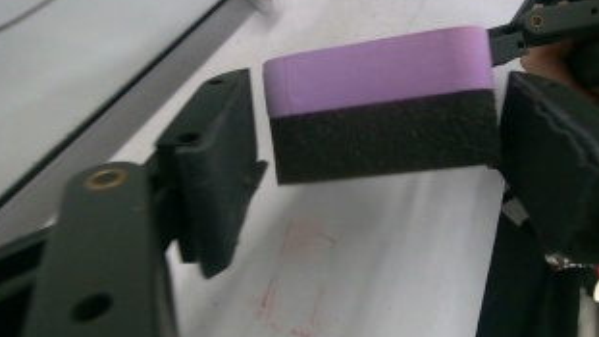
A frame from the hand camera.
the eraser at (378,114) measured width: 3.3 cm
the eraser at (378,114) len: 5.4 cm
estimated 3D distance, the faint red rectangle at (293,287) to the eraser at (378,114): 10.9 cm
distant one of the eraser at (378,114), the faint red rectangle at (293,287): the faint red rectangle
